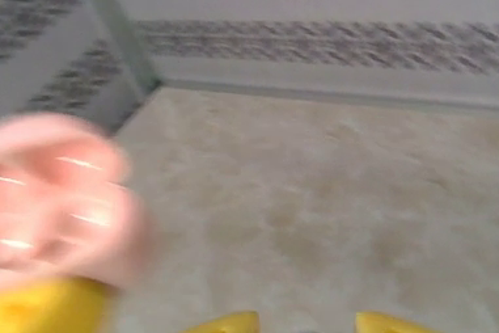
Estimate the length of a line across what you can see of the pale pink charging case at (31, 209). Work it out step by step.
Actual size ≈ 3.9 cm
Edge pixels: (25, 115), (37, 279)
Size in the image = √((37 - 25)² + (279 - 115)²) = 164 px
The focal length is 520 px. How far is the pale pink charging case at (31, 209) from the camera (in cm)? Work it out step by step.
Distance from the camera = focal length · actual size / size in the image = 520 · 3.9 / 164 = 12.4 cm
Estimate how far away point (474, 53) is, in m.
0.617
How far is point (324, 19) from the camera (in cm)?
68.1
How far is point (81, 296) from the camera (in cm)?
12.1
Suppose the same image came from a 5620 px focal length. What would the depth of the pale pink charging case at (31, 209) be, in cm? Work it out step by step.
Distance from the camera = focal length · actual size / size in the image = 5620 · 3.9 / 164 = 133.6 cm
